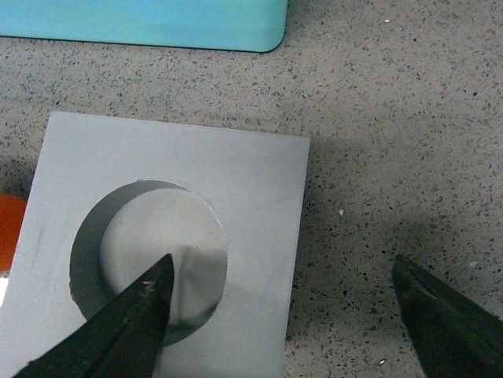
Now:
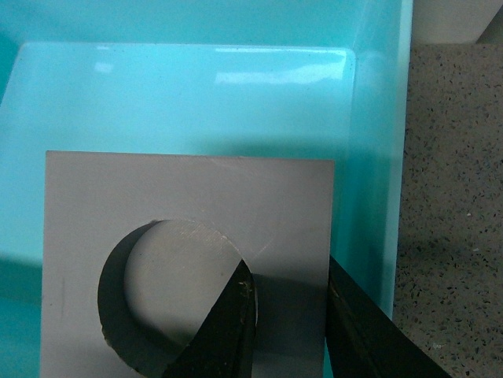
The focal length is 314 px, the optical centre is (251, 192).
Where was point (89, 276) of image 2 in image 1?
moved
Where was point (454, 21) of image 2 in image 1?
out of view
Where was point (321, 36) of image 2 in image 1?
out of view
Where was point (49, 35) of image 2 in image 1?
out of view
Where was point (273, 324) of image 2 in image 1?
moved
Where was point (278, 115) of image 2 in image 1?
out of view
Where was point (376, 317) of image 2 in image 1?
on the gripper
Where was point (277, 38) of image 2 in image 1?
out of view
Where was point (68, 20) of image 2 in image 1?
out of view
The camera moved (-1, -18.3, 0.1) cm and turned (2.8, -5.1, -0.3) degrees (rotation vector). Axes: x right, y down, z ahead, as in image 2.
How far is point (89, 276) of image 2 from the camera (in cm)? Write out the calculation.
Same point in image 1: it moved, so can't triangulate
Estimated depth ≈ 9.6 cm
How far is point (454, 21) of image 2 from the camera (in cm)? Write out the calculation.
Same point in image 1: out of view, so can't triangulate
Estimated depth ≈ 20.2 cm
